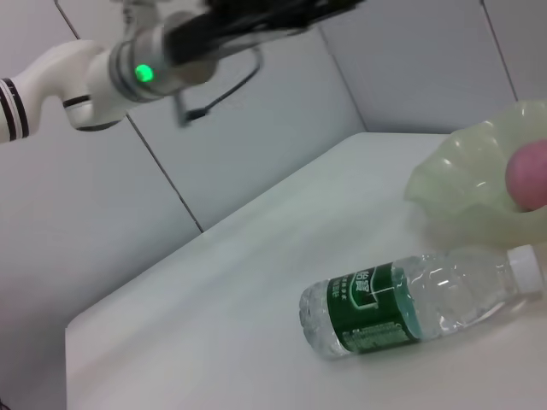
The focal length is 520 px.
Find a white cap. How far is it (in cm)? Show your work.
Position in the image: (526, 271)
Edges: (519, 247), (534, 292)
Apparent size = sqrt((534 - 519)**2 + (292 - 247)**2) = 47 px
Physical size ~ 3.2 cm
Distance from the camera = focal length * physical size / apparent size = 520 * 3.2 / 47 = 35.4 cm
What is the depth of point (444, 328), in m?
0.372
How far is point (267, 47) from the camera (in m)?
0.886
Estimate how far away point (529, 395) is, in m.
0.315
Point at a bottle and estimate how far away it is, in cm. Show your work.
Position in the image: (414, 299)
Edges: (412, 257), (430, 339)
Apparent size = sqrt((430 - 412)**2 + (339 - 257)**2) = 84 px
Physical size ~ 6.1 cm
Distance from the camera = focal length * physical size / apparent size = 520 * 6.1 / 84 = 37.8 cm
